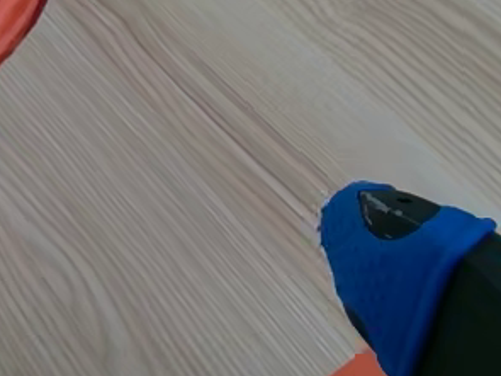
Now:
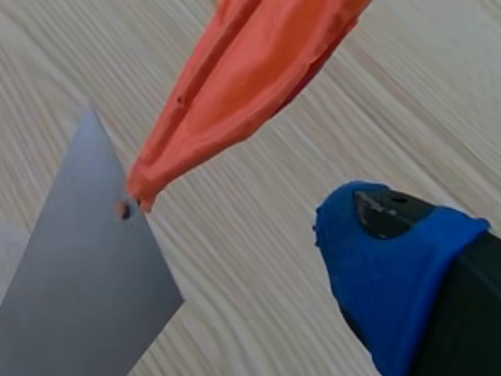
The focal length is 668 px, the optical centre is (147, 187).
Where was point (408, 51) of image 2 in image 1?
[232, 55]
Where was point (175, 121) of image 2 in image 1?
out of view
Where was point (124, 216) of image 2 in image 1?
out of view
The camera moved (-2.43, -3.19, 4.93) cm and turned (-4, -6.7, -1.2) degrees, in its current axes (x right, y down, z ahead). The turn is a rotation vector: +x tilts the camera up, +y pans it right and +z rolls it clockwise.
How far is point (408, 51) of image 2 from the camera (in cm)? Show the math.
Match in image 1: (232, 55)
Lens distortion: small
Without the rotation = (232, 55) rotated by (4, 6.7, 1.2) degrees = (318, 5)
Shift in x = 318 − 408 = -90 px
Pixels from centre = 318 − 147 = 171 px
Depth = (focal length × move right − pixels from centre × move ahead) ÷ shift = (668 × (-2.43) − 171 × 4.93) ÷ (-90) = (-1623.24 − 843.03) ÷ (-90) = -2466.27 ÷ (-90) = 27.4 cm
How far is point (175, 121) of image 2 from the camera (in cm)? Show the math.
Match in image 1: out of view, so can't triangulate
Depth by eye ≈ 9.9 cm
